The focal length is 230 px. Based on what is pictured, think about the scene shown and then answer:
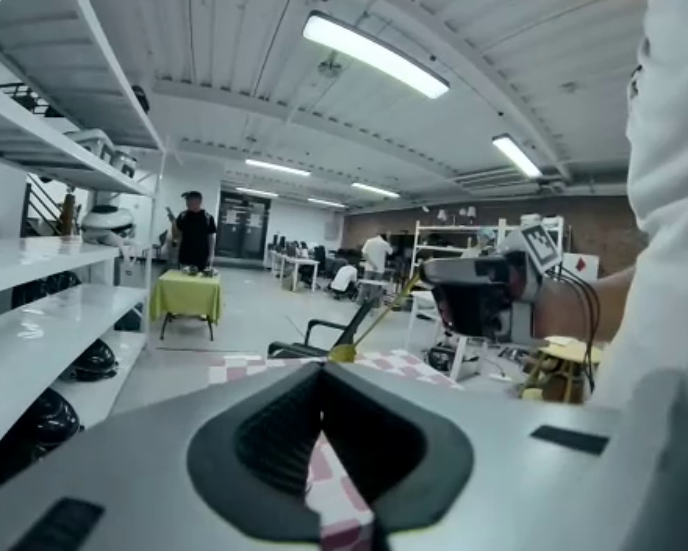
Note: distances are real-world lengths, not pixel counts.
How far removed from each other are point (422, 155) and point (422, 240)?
2.07 metres

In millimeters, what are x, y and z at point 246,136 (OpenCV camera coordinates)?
(-1630, -2356, 3387)

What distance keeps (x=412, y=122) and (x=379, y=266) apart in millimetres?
2564

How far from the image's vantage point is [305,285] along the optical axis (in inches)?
223.79

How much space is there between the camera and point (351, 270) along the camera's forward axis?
16.779ft

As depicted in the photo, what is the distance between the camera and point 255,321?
3183 millimetres

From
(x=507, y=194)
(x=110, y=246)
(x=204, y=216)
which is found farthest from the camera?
(x=507, y=194)

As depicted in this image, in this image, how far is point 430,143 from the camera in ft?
10.58

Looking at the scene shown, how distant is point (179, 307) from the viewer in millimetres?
2064

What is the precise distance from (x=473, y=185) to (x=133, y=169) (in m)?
5.06

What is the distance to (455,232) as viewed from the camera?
4.82 meters

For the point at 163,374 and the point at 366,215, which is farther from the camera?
the point at 366,215

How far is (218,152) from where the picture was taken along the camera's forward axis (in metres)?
3.75

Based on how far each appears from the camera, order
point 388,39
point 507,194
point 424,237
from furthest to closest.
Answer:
1. point 424,237
2. point 507,194
3. point 388,39

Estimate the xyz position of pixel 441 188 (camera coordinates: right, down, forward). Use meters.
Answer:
(2.237, -1.905, 4.987)

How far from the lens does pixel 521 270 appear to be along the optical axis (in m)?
0.27

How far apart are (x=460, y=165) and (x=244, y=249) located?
4665mm

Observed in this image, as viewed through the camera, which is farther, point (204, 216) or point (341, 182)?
point (341, 182)

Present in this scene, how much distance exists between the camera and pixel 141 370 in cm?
146.9

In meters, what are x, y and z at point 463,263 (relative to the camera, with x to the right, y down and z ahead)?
(0.146, -0.012, 0.278)

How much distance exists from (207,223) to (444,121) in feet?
10.90

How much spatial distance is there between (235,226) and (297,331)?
2959mm

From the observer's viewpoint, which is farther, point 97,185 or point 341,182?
point 341,182
